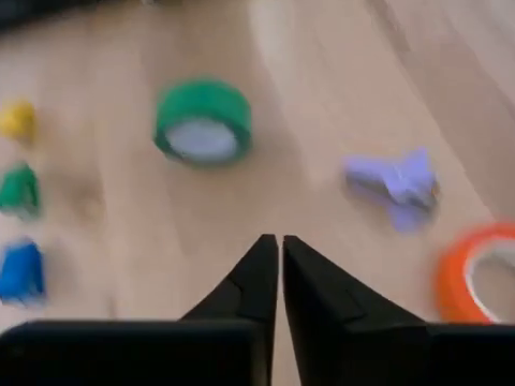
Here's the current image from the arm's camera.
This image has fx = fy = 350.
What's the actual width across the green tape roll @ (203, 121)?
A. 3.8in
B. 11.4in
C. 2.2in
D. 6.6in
C
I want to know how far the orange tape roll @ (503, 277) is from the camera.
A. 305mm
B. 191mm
B
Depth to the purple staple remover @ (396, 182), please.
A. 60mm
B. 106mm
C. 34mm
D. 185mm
D
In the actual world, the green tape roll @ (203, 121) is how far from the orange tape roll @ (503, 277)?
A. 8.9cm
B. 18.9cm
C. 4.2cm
B
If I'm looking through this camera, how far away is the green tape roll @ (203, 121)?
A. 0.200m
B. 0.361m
A
